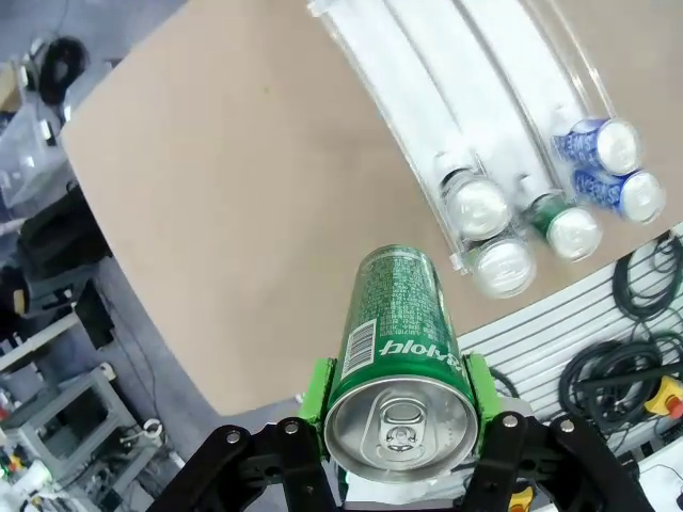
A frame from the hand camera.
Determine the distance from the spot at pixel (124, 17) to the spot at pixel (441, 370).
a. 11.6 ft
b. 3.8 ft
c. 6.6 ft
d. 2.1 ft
c
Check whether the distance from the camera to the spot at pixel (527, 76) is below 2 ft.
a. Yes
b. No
a
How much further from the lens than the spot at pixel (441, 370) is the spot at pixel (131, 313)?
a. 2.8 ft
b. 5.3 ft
b
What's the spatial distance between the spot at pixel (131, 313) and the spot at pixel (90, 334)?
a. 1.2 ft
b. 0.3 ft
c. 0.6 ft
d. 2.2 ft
a
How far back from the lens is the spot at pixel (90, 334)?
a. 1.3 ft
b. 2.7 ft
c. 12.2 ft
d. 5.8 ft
d
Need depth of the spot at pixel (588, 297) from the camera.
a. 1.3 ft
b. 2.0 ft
b
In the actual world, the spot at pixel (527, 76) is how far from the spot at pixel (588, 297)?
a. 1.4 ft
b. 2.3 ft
a
